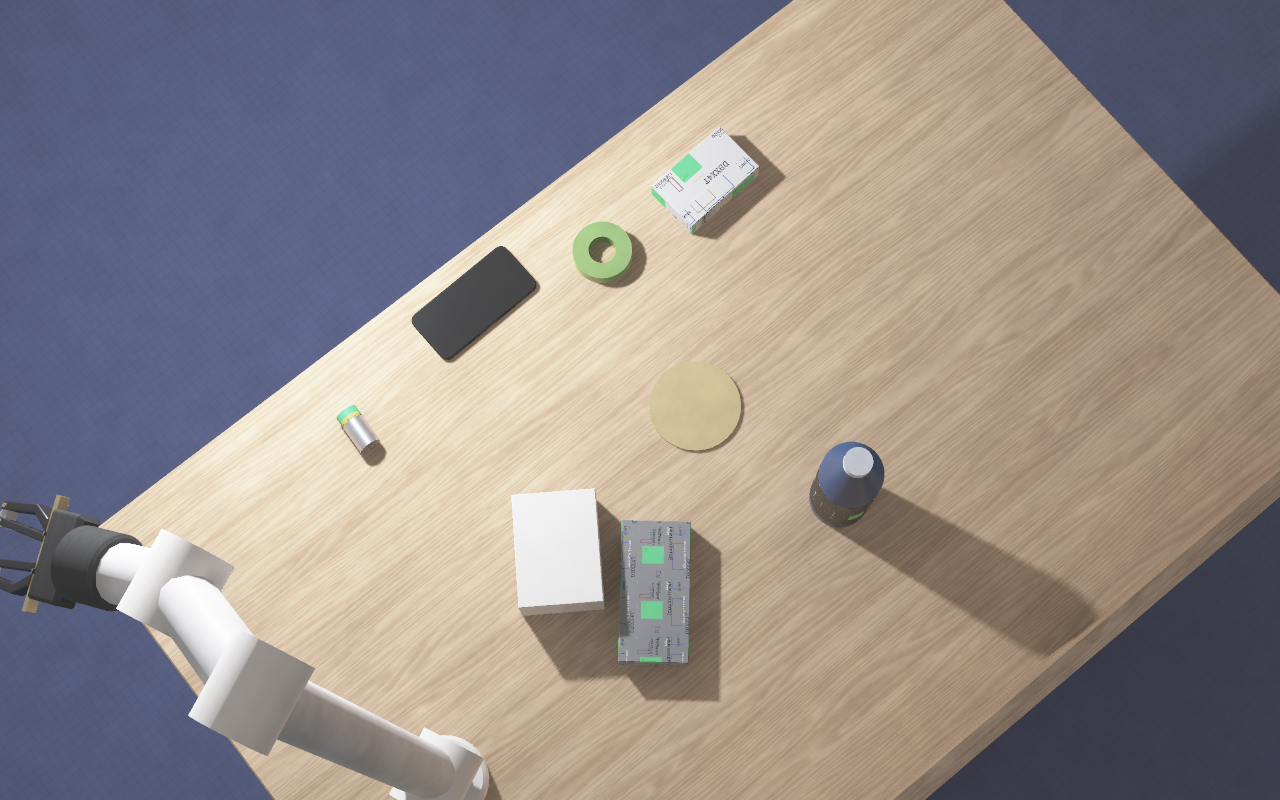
I'm wondering whether the box located at (705, 180) is less wide than 0.1 feet. Return a boolean. Answer: False
Estimate the physical length of the box located at (705, 180) from the picture. Answer: About 0.4 feet
Quick check: width of the phone located at (474, 302)? Answer: About 0.2 feet
Ignore everything else; how wide is the coaster located at (695, 406)? Answer: About 0.3 feet
